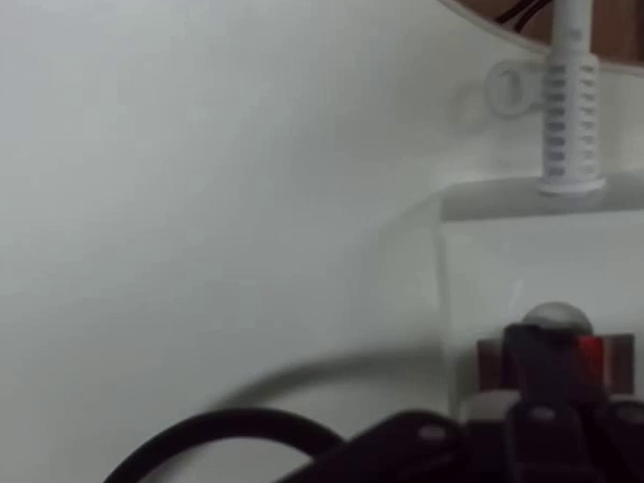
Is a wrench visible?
nope

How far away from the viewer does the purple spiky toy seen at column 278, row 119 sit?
This photo doesn't show any purple spiky toy.

